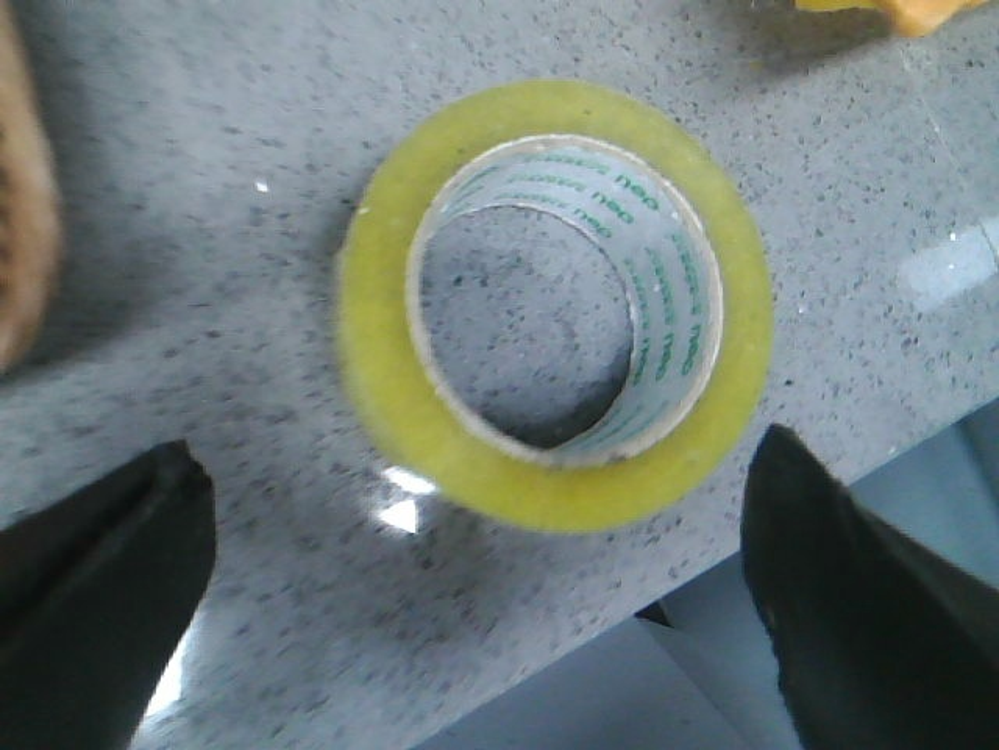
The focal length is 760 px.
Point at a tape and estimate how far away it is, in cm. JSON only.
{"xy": [578, 152], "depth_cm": 19.8}
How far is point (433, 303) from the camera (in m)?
0.227
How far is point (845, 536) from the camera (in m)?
0.081
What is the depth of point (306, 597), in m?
0.205
